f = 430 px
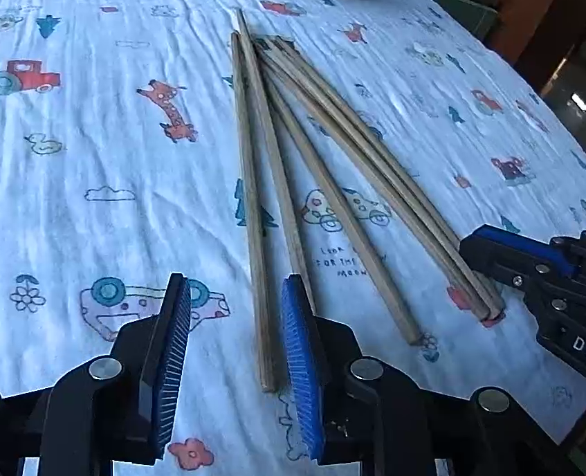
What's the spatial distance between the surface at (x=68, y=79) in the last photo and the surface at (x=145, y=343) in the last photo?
7.3 in.
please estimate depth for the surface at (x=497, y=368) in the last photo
7.4 in.
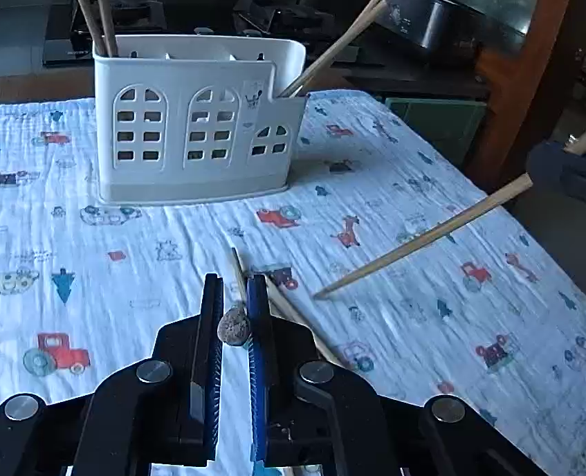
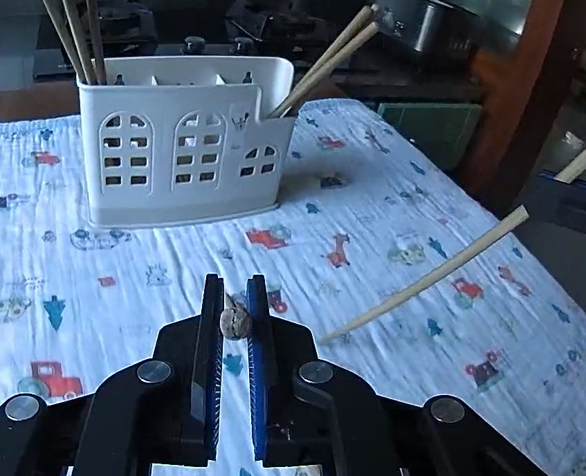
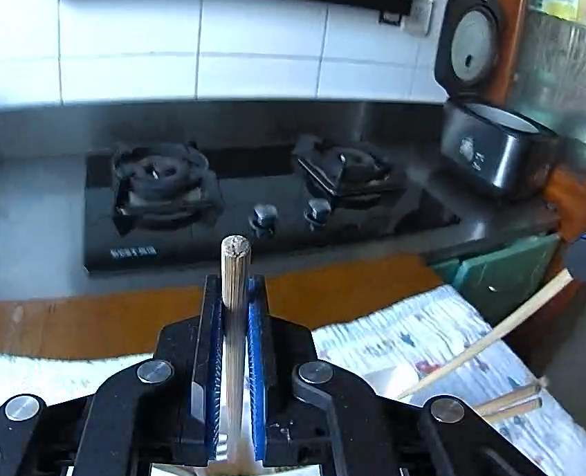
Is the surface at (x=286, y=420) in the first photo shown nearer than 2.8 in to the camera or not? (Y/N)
N.
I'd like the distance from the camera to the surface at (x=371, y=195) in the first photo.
8.9 in.
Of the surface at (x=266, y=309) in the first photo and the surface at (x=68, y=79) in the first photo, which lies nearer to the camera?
The surface at (x=266, y=309) in the first photo.
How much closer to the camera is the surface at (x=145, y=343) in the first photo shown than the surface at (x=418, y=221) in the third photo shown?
15.3 in.
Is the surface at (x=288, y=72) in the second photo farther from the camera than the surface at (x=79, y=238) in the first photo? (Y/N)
Y.
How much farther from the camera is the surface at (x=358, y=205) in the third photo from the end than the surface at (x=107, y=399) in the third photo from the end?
15.3 in.
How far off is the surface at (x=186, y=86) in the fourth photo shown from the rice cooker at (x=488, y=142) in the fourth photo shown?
29.1 in.
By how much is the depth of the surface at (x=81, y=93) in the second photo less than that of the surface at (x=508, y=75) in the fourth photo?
23.4 in.
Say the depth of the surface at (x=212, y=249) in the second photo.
13.8 in.
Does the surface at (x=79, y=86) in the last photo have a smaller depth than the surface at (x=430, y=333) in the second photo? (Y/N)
N.
